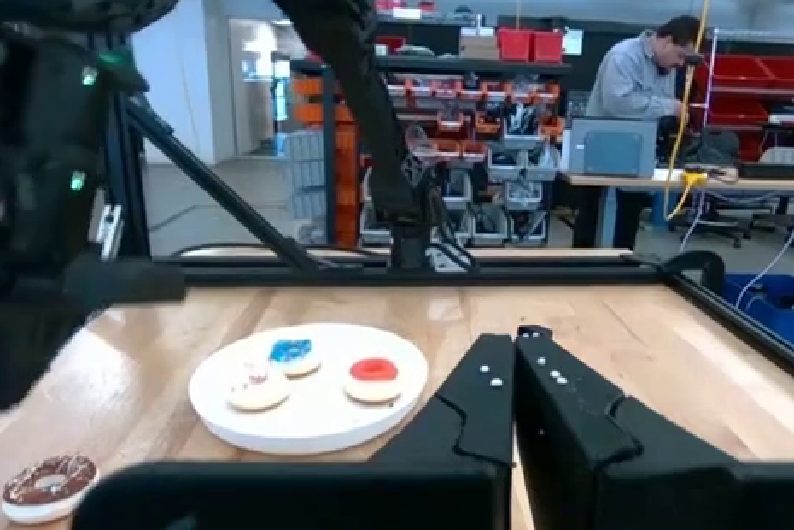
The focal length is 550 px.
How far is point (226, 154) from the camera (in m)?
4.622
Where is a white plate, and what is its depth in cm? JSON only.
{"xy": [320, 423], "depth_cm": 41.8}
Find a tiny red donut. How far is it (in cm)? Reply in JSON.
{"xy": [373, 370], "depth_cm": 46.7}
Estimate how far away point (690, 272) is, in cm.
77.3
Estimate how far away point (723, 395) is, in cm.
48.4
